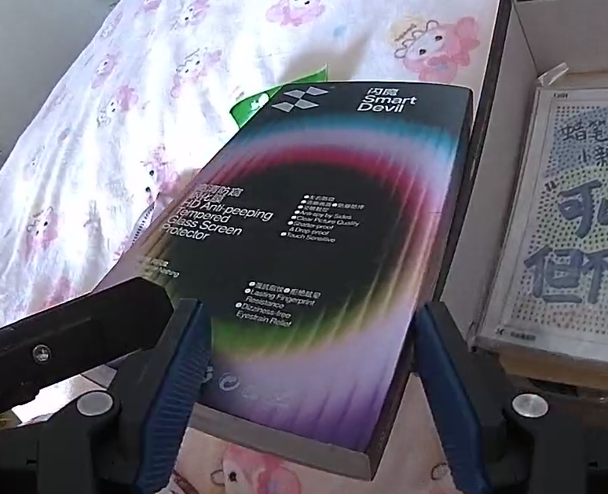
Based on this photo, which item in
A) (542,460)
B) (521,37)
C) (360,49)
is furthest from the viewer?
(360,49)

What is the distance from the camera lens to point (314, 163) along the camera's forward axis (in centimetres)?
17.3

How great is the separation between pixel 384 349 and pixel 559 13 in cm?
24.4

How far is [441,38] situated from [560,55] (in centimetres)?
13.2

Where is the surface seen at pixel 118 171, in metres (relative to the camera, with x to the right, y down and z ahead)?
(-0.228, -0.088, 0.558)

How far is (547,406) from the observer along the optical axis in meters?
0.076

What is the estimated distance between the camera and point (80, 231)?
0.541 meters

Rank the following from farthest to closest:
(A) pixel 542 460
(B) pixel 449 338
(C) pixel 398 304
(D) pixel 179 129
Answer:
(D) pixel 179 129 > (C) pixel 398 304 > (B) pixel 449 338 > (A) pixel 542 460

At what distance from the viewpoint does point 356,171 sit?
0.165 m

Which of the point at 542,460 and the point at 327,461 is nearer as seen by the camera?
the point at 542,460

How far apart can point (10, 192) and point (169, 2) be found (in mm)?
437

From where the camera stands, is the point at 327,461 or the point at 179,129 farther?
the point at 179,129

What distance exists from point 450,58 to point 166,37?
0.485 m

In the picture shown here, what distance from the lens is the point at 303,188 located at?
0.538 feet

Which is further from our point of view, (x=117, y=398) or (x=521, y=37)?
(x=521, y=37)

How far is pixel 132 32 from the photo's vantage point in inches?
30.05

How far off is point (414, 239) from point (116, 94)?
2.121 ft

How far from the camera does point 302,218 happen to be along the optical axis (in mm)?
152

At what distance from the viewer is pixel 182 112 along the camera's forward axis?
1.767 feet

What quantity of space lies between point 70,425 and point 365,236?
9.7 cm

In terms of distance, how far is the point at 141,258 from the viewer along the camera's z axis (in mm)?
156

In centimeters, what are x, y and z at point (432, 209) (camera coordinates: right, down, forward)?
(3.9, -1.1, 14.5)

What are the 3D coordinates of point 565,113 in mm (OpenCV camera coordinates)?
(159, -77, 255)
